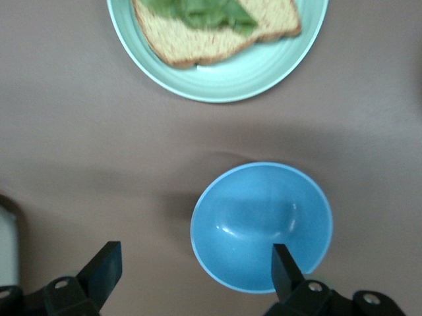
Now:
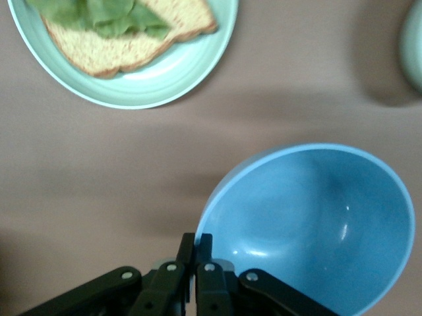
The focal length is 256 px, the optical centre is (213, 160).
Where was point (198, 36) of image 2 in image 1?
[278, 39]
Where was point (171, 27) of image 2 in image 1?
[257, 26]
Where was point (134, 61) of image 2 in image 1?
[215, 54]
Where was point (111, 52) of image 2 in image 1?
[193, 43]
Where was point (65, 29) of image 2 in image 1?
[153, 14]
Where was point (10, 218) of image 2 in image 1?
[49, 201]
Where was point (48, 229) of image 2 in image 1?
[86, 218]
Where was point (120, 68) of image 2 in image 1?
[200, 60]
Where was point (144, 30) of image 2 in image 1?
[233, 25]
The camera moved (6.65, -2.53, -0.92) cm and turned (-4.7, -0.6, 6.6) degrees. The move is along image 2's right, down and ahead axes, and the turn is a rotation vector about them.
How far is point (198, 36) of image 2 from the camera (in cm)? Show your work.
Same point in image 1: (278, 39)
Lens distortion: small
Corrected for the turn = (278, 39) rotated by (4.7, 0.6, -6.6) degrees = (268, 5)
Disparity in x = 268 - 198 = 70 px
Pixels from centre = 268 - 213 = 55 px
Depth = (focal length * move right - pixels from centre * move ahead) / disparity = (256 * 6.65 - 55 * (-0.92)) / 70 = (1702.4 - (-50.6)) / 70 = 1753 / 70 = 25.0 cm
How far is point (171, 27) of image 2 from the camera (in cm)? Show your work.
Same point in image 1: (257, 26)
Lens distortion: small
Corrected for the turn = (257, 26) rotated by (4.7, 0.6, -6.6) degrees = (244, -7)
Disparity in x = 244 - 171 = 73 px
Pixels from centre = 244 - 213 = 31 px
Depth = (focal length * move right - pixels from centre * move ahead) / disparity = (256 * 6.65 - 31 * (-0.92)) / 73 = (1702.4 - (-28.52)) / 73 = 1730.92 / 73 = 23.7 cm
